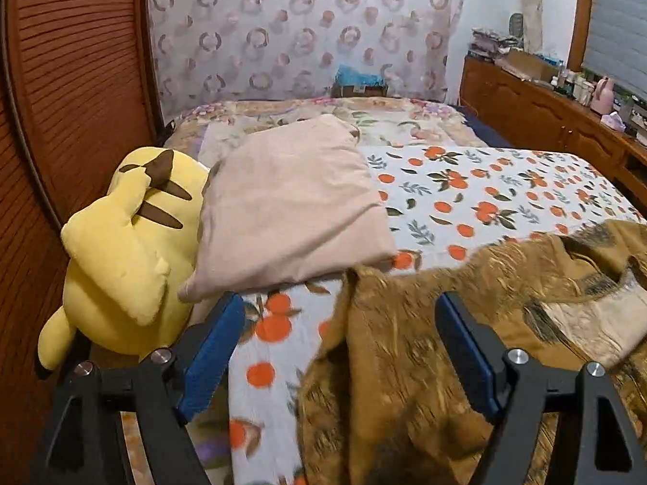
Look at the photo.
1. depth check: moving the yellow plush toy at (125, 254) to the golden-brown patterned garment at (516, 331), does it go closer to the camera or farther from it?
closer
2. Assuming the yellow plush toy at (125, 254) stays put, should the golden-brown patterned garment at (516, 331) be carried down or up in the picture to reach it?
up
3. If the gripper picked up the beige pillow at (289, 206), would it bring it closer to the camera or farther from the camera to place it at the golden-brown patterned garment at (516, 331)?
closer
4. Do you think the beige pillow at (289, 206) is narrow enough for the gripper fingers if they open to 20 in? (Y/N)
Y
